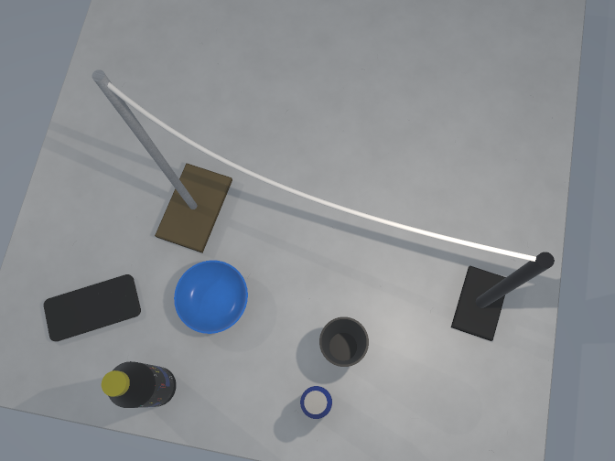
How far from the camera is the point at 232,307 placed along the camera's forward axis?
92.8 cm

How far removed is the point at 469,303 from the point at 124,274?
1.735 feet

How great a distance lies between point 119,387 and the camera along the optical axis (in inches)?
28.70

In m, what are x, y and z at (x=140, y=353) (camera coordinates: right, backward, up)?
(-0.252, -0.921, -0.186)

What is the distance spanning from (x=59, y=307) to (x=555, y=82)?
881 mm

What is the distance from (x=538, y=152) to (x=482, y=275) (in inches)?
9.23

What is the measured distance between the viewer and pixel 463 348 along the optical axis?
0.903 m

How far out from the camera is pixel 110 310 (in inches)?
36.71

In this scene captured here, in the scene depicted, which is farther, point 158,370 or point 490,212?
point 490,212

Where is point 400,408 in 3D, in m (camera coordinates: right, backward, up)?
(0.136, -0.884, -0.260)

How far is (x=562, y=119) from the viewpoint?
99.4cm

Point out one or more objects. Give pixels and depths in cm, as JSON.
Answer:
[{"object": "cup", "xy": [344, 341], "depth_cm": 90.9}, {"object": "bottle", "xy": [139, 385], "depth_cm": 76.4}, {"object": "bowl", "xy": [210, 296], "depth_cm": 93.6}]

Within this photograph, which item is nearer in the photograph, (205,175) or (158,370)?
(158,370)

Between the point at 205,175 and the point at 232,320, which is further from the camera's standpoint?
the point at 205,175

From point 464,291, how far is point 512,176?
21.1 centimetres

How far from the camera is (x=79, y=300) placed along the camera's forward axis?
93.9 centimetres

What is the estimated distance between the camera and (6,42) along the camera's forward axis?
189.7cm

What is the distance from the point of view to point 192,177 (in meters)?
0.978
